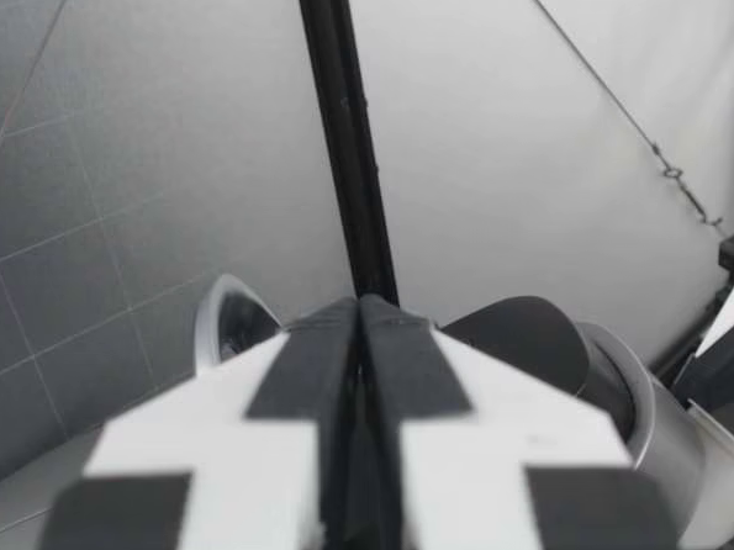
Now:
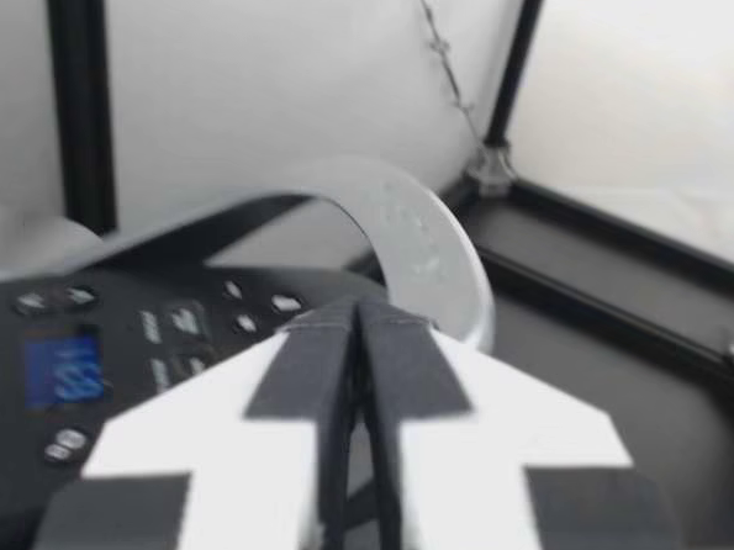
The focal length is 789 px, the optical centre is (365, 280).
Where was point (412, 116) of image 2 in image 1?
[658, 240]
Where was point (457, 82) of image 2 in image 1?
[698, 200]
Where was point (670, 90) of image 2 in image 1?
out of view
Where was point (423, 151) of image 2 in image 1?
[676, 269]
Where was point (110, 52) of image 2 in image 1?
[392, 241]
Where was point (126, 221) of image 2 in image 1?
hidden
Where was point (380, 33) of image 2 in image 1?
[611, 176]
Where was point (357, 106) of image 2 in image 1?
[601, 242]
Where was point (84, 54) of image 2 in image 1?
[374, 247]
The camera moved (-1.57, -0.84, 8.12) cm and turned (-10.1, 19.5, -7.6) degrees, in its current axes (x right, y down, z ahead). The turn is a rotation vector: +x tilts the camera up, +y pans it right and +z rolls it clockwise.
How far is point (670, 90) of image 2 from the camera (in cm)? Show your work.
Same point in image 1: out of view, so can't triangulate
Depth by eye ≈ 87.0 cm
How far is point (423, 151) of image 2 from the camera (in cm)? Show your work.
Same point in image 1: (676, 269)
Lens distortion: small
With the camera's turn undone = (676, 269) rotated by (10.1, -19.5, 7.6) degrees = (403, 155)
Shift in x = 403 - 423 = -20 px
Pixels from centre = 403 - 365 = 38 px
Depth = (focal length × move right - pixels from centre × move ahead) / shift = (789 × (-1.57) - 38 × 8.12) / (-20) = (-1238.73 - 308.56) / (-20) = -1547.29 / (-20) = 77.4 cm
